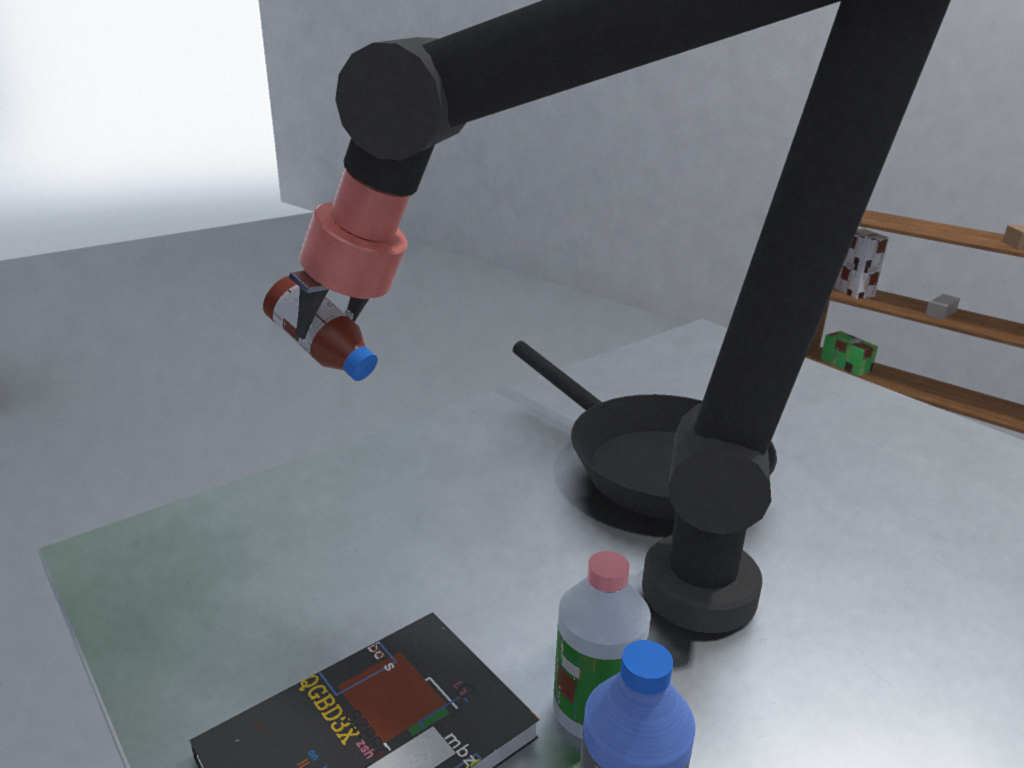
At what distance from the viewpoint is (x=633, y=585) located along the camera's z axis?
0.761 meters

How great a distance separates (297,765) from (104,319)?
3425 millimetres

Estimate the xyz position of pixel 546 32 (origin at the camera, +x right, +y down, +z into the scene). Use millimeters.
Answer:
(24, -245, 541)

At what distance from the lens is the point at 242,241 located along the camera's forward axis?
459.8 cm

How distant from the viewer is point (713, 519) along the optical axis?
2.159 feet

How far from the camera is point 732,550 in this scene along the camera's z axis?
2.268 feet

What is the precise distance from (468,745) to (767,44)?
3.007 m

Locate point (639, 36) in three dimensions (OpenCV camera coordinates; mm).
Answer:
(87, -236, 527)

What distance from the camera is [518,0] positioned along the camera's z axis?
3616 millimetres

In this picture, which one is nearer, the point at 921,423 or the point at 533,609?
the point at 533,609

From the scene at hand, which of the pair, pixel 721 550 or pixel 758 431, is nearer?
pixel 758 431

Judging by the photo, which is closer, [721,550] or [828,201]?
[828,201]

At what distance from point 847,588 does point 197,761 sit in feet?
1.965

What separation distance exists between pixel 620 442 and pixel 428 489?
259mm

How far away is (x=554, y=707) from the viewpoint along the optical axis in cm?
62.3

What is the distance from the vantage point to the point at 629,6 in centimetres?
52.0

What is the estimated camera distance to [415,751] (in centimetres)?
56.6
